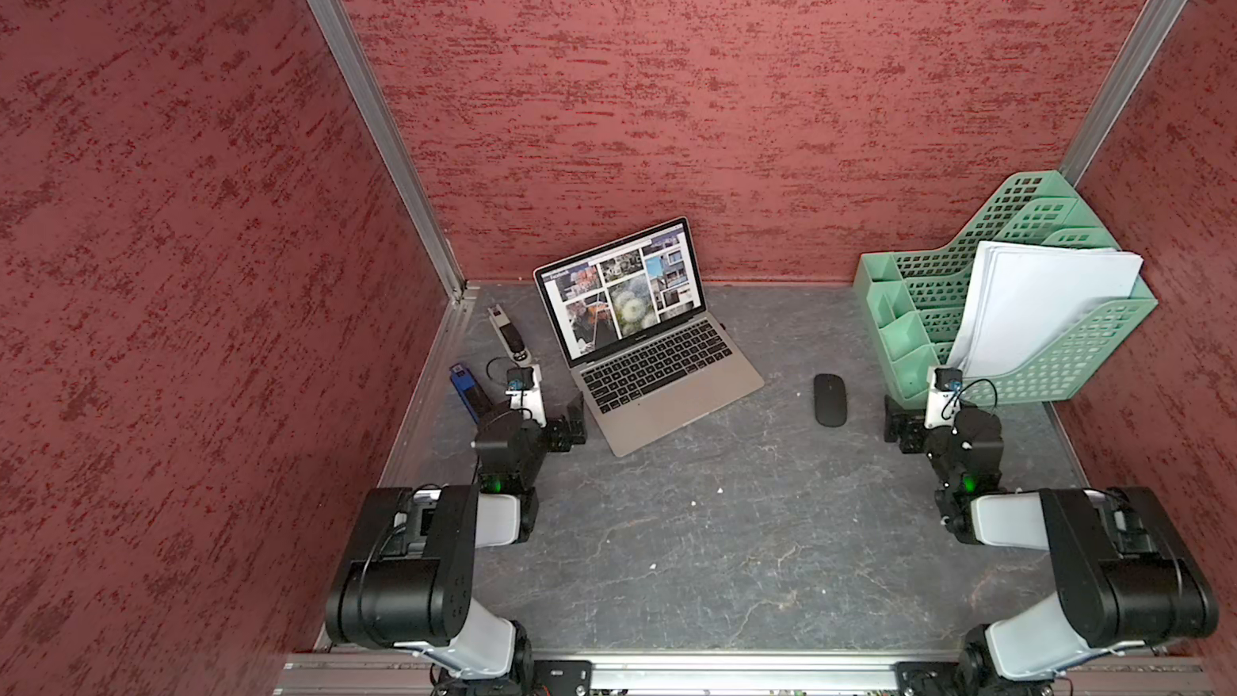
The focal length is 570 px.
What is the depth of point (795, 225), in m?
1.148
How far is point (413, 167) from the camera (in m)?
1.039
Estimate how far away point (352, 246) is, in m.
0.910
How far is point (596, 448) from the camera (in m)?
0.992
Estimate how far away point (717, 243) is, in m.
1.183
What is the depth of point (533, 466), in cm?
79.3
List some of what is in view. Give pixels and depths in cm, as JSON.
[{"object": "blue black stapler", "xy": [468, 390], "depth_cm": 101.6}, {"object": "beige black stapler", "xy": [513, 346], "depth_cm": 106.4}]
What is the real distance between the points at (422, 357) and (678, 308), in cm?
53.0
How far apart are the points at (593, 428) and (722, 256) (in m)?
0.455
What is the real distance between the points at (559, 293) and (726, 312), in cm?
34.7
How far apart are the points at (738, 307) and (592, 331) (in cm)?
30.8
